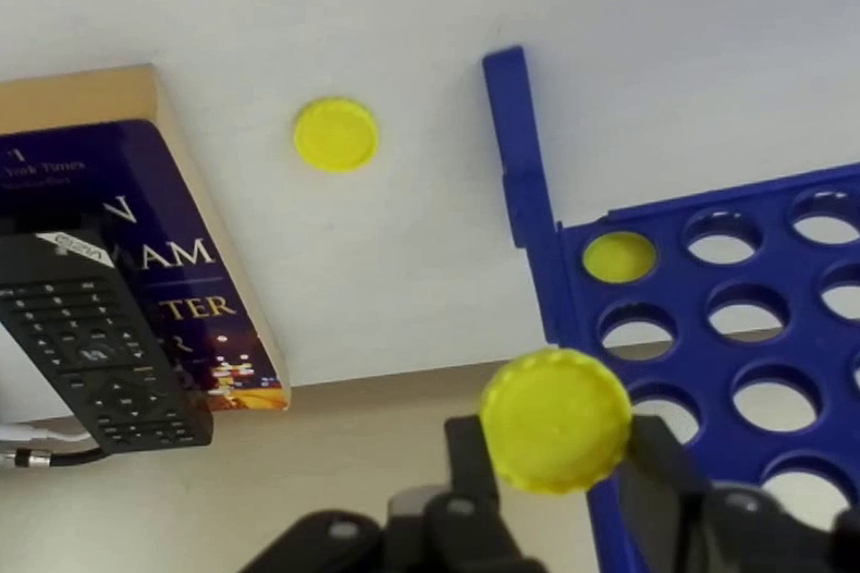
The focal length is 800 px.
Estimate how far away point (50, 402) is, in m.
0.449
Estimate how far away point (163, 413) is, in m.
0.369
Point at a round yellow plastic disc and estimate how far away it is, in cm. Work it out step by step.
Pixel: (621, 253)
Endpoints: (582, 257), (655, 257)
Apparent size = 655 − 582 = 73 px
Real size ≈ 2.4 cm
Depth = focal length × real size ÷ apparent size = 800 × 2.4 ÷ 73 = 26.3 cm
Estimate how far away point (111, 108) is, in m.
0.267
